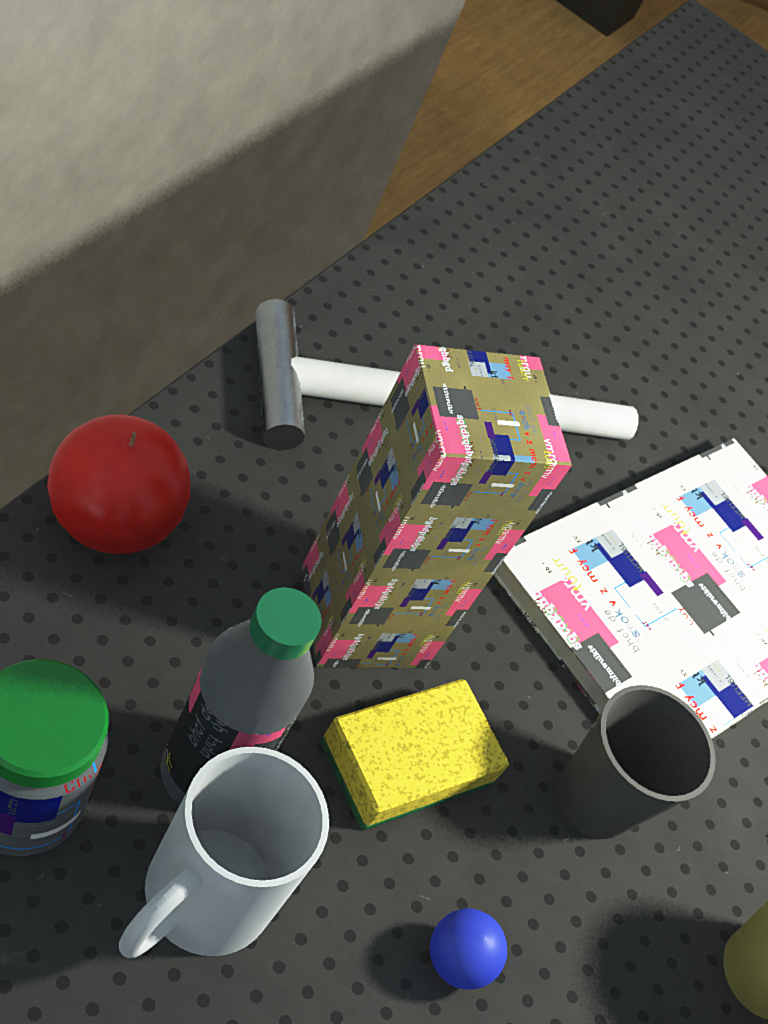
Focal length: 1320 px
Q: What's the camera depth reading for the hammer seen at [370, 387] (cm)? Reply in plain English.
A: The photo places the hammer seen at [370, 387] at a depth of 88.6 cm.
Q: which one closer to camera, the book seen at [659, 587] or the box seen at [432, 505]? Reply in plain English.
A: The nearer to the camera, of the book seen at [659, 587] and the box seen at [432, 505], is the box.
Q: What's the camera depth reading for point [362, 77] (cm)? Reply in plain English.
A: The distance from the camera to point [362, 77] is 146.4 cm.
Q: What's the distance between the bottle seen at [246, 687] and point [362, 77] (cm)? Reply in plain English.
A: The actual distance between the bottle seen at [246, 687] and point [362, 77] is close to 103.2 cm.
